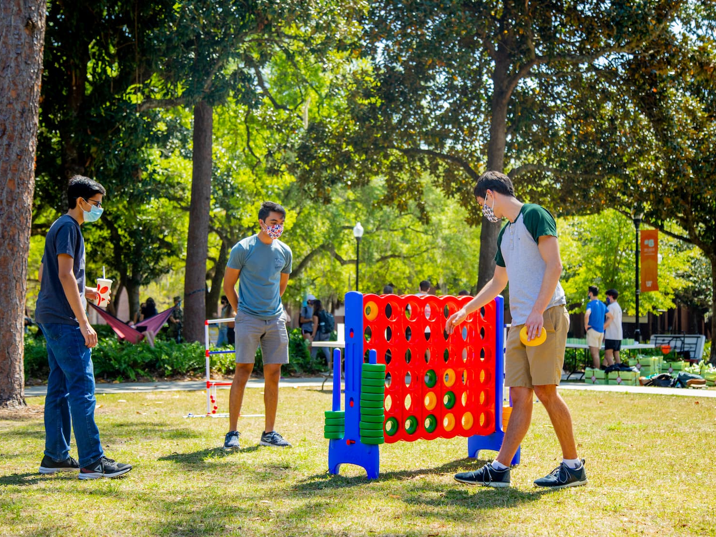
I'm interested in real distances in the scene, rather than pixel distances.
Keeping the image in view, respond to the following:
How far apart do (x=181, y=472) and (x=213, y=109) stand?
1732 centimetres

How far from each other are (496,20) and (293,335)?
8448 mm

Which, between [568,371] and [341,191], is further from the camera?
[341,191]

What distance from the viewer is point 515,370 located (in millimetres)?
5199

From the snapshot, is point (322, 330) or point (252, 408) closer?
point (252, 408)

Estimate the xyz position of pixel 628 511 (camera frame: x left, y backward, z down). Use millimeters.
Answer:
(-1554, -4365, 1396)

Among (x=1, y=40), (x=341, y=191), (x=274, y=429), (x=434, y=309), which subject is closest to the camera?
(x=434, y=309)

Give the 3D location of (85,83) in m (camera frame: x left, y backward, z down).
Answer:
(5.44, -15.34, -3.71)

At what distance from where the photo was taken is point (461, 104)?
63.0ft

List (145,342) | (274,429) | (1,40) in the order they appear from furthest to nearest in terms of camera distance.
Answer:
1. (145,342)
2. (1,40)
3. (274,429)

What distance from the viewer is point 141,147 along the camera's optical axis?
1514 centimetres

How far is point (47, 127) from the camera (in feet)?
50.6

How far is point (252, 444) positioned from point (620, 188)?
15.1 meters

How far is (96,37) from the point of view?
14528 millimetres

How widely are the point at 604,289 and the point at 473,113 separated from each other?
17148 millimetres

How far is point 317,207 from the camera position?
31.6 metres

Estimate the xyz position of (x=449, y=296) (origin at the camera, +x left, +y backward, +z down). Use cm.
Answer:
(-72, -600, 22)

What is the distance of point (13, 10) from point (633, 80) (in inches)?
542

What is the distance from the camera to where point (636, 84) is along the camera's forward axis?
1780 cm

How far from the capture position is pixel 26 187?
29.8 feet

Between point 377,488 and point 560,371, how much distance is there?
1.47m

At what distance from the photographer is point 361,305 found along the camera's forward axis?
5.46m
